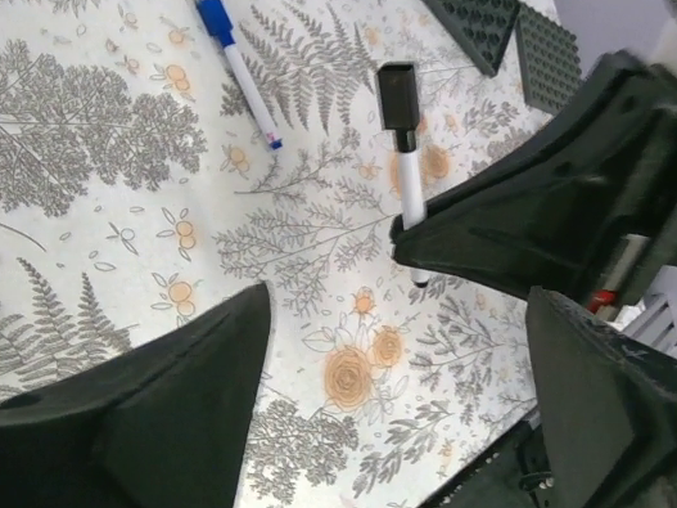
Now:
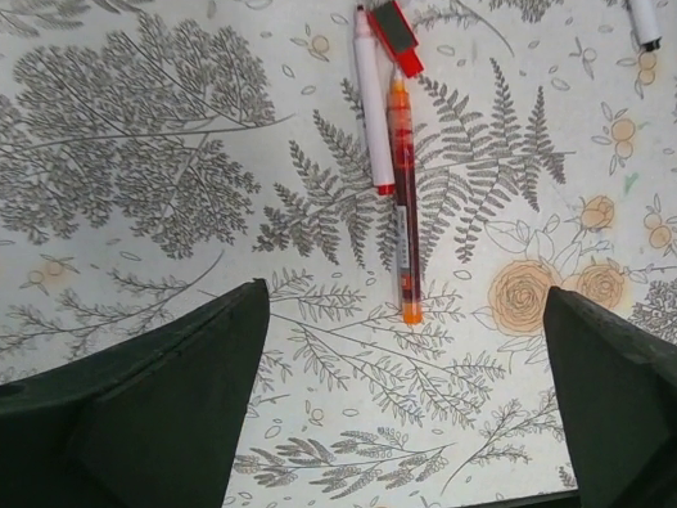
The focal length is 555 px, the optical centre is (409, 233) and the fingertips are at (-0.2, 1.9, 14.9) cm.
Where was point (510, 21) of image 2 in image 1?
[32, 219]
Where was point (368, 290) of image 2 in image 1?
out of view
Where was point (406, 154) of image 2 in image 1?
out of view
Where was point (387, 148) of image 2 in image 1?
out of view
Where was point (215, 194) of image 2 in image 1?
out of view
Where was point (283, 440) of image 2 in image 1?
out of view
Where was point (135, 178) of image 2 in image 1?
out of view
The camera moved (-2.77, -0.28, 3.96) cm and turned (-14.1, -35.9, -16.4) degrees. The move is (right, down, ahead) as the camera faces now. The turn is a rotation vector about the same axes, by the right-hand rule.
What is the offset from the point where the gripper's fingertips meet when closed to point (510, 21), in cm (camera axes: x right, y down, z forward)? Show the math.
Same point in image 1: (32, 219)
Lens distortion: too large to triangulate
Depth ≈ 26.4 cm
Right of the camera = (x − centre x) × depth / focal length = (510 − 409) × 26.4 / 555 = 4.8 cm
Down from the camera = (y − centre y) × depth / focal length = (21 − 233) × 26.4 / 555 = -10.1 cm
Offset = (right, down, depth) − fingertips = (4.8, -10.1, 26.4) − (-0.2, 1.9, 14.9) = (5.0, -12.0, 11.5) cm
Would closing now pinch that exact spot? no
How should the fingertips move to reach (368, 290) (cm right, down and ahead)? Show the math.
Same point in image 1: out of view, so can't triangulate
Depth ≈ 27.1 cm
Right of the camera = (x − centre x) × depth / focal length = (368 − 409) × 27.1 / 555 = -2.0 cm
Down from the camera = (y − centre y) × depth / focal length = (290 − 233) × 27.1 / 555 = 2.8 cm
Offset = (right, down, depth) − fingertips = (-2.0, 2.8, 27.1) − (-0.2, 1.9, 14.9) = (-1.8, 0.9, 12.2) cm
Would closing now pinch that exact spot? no
